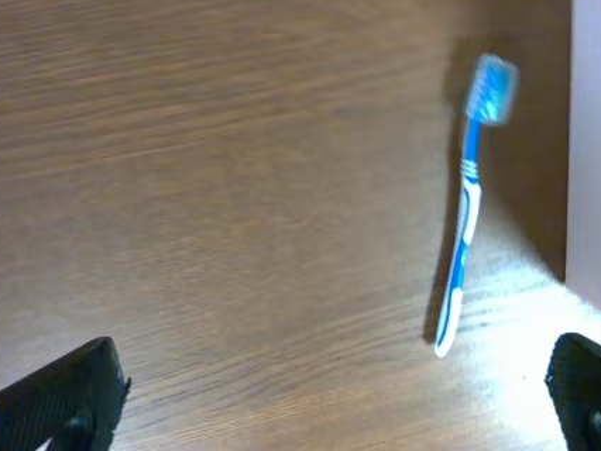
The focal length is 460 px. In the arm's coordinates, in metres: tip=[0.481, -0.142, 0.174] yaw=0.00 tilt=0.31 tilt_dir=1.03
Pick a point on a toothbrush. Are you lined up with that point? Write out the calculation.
Toothbrush: pixel (495, 82)
Where the gripper would land: (290, 196)
Gap right in the image ≈ 0.116 m
Gap up in the image ≈ 0.067 m
Image right, in the arm's axes = (cos(yaw), sin(yaw)) = (cos(0.00), sin(0.00)) = (1.000, 0.000)
Image up, in the arm's axes = (-sin(yaw), cos(yaw)) = (0.000, 1.000)
Move = gap right · image right + gap up · image up = 0.116 · (1.000, 0.000) + 0.067 · (0.000, 1.000) = (0.116, 0.067) m
Goal = tip + move = (0.481, -0.142) + (0.116, 0.067) = (0.597, -0.075) m
Distance to move = √(0.116² + 0.067²) = 0.134 m
Lined up (within 0.02 m)? 0.134 ≥ 0.02, so no
